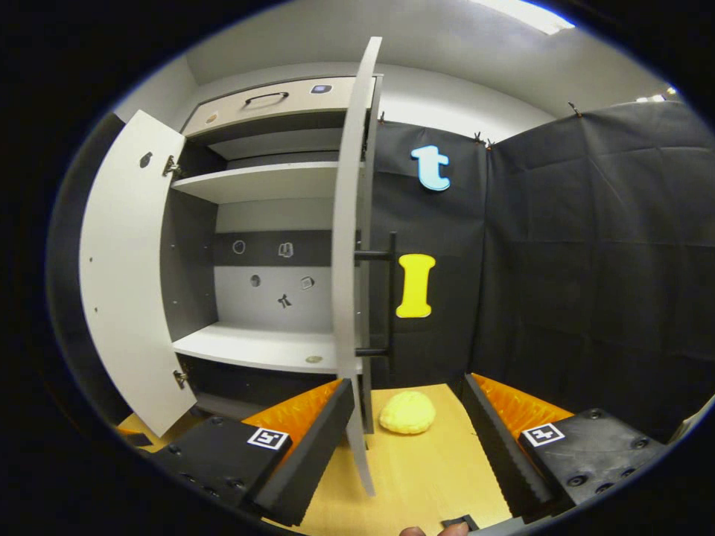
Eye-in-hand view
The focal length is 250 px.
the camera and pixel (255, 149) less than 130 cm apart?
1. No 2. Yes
2
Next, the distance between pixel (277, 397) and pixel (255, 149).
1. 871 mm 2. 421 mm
1
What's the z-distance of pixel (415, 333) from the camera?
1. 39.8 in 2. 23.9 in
1
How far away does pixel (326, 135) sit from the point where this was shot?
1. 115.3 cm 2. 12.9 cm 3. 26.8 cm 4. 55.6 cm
4
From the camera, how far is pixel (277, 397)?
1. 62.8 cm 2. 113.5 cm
1
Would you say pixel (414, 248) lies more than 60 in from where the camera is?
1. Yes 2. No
2
